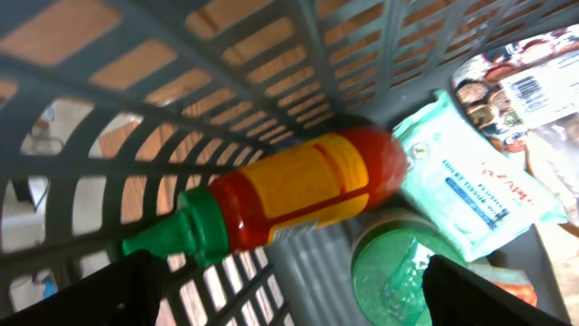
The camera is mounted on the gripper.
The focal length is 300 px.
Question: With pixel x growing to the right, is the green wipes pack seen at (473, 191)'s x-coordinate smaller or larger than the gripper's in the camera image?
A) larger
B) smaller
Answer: A

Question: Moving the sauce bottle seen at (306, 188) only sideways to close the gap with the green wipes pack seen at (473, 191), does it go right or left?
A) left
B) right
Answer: B

